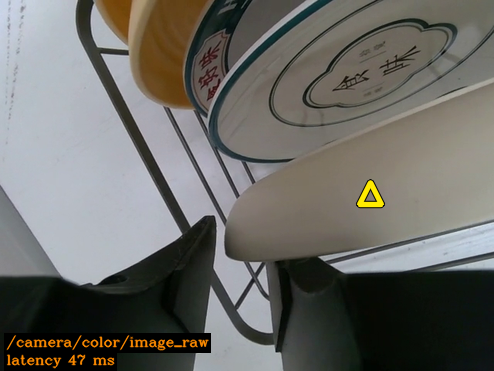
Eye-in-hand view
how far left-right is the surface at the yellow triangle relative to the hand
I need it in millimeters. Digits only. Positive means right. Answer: 38
